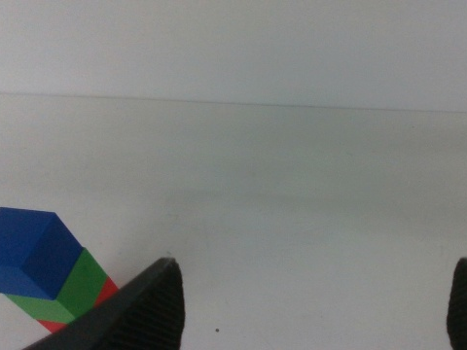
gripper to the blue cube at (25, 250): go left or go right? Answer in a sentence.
From the hand's current position, the blue cube at (25, 250) is to the left.

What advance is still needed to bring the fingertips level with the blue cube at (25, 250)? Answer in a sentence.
Moving straight along its axis, the tool tip reaches the level of the blue cube at (25, 250) after 0.183 m.

